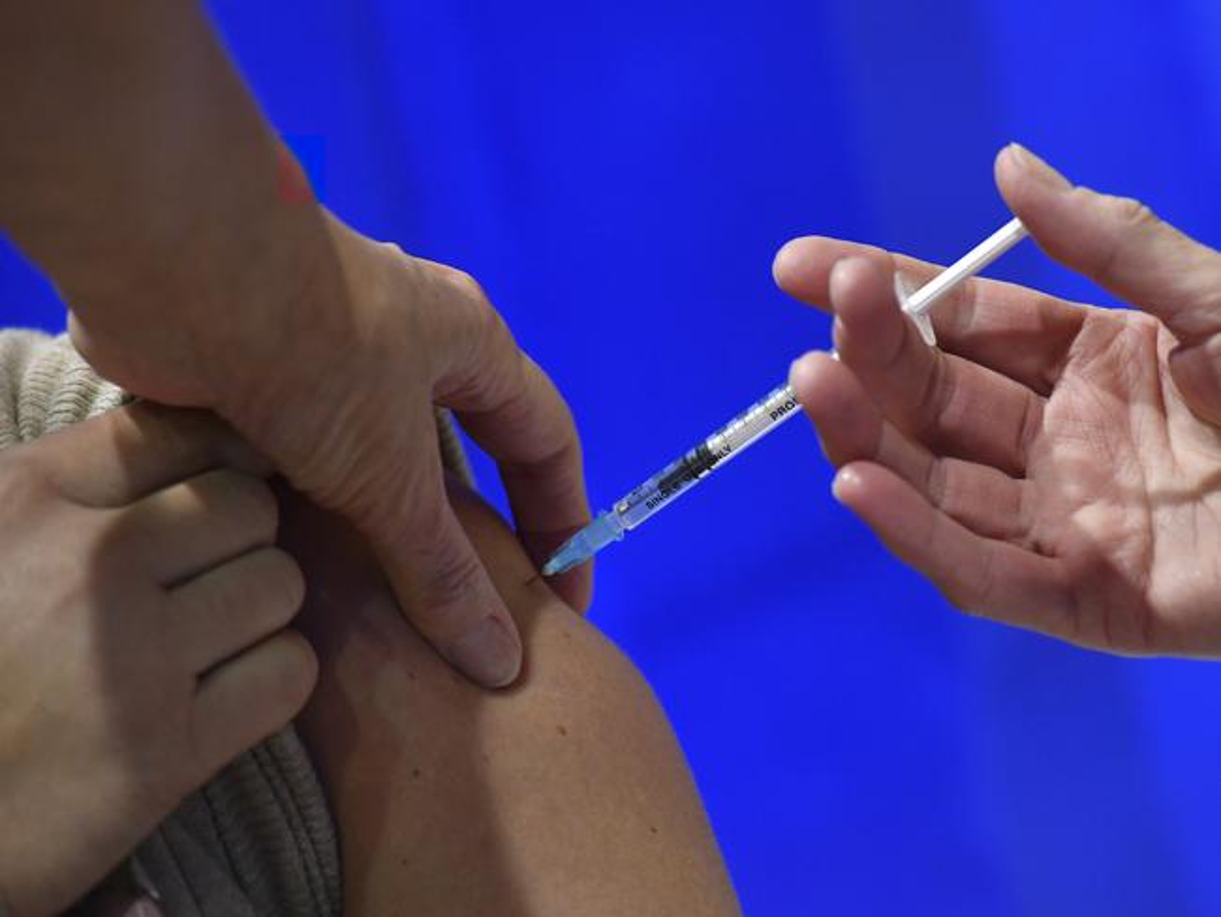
I want to know how far the point at x=288, y=228 is from the camera. Measure in mm.
342 mm

Taking depth into account, what's the distance between the syringe barrel at pixel x=707, y=457 and the point at x=175, y=427 (mm)?
130 mm

I'd like the distance from the camera to the syringe barrel at pixel x=707, y=457. Measure in mm.
446 mm

What's the distance between the point at x=288, y=228 and the point at x=1019, y=344 (mm)?
195 mm

